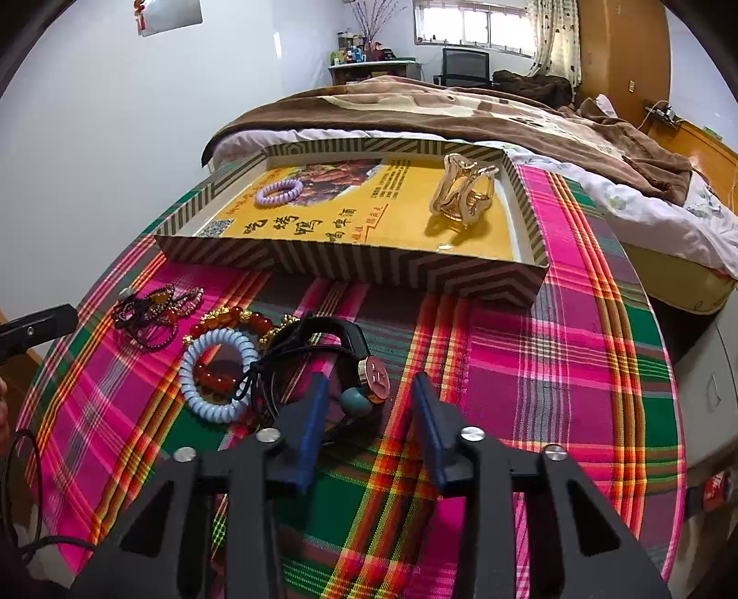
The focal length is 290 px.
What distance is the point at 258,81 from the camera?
1.356 meters

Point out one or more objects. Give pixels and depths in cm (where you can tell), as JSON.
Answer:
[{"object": "plaid cloth", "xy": [531, 369], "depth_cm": 13.4}, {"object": "purple coil bracelet", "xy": [279, 191]}, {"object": "shallow striped box", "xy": [351, 270], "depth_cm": 17.9}, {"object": "pale blue coil bracelet", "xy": [217, 374]}, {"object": "pink button", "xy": [375, 378], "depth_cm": 11.4}]

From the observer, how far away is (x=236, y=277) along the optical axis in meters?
0.207

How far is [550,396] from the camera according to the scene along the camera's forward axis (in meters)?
0.121

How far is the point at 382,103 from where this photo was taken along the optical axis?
0.829 meters

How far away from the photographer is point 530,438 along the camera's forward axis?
109mm

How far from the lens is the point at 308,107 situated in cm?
77.3

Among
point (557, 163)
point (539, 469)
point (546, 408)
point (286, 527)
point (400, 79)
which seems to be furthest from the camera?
point (400, 79)

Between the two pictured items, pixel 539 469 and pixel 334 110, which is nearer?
pixel 539 469

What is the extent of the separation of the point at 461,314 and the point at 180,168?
5.181 feet

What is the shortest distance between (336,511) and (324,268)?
0.467 feet

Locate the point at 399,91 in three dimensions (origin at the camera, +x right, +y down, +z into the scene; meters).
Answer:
(0.135, -0.920, 1.006)

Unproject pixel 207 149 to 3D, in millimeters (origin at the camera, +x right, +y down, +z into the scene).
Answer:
(-557, -527, 773)

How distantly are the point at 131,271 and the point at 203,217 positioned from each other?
108mm

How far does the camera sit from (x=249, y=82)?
129.7 cm

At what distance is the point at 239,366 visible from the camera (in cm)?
15.0

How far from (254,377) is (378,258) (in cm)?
9.4

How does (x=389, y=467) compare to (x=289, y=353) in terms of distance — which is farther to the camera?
(x=289, y=353)
